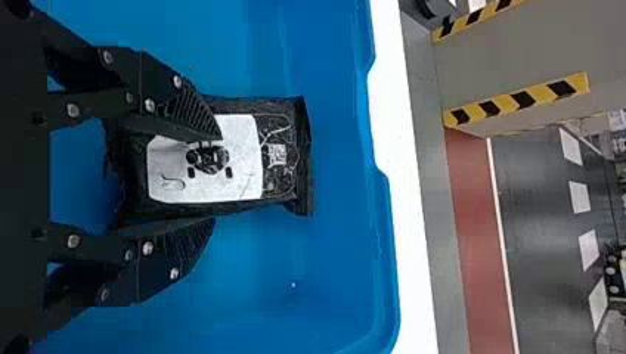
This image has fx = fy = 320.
Q: Say which is nearer to the lens: pixel (448, 195) or pixel (344, 291).
A: pixel (344, 291)
Q: Given pixel (334, 298) and pixel (482, 294), return the one farther from the camera.
A: pixel (482, 294)
Q: What distance is there between pixel (241, 269) and pixel (482, 294)?
A: 2.564 metres
Q: How far is pixel (344, 294) located from pixel (344, 291)?
A: 0.002 metres
Q: Tell me the distance from the viewpoint to pixel (344, 294).
A: 0.227 metres
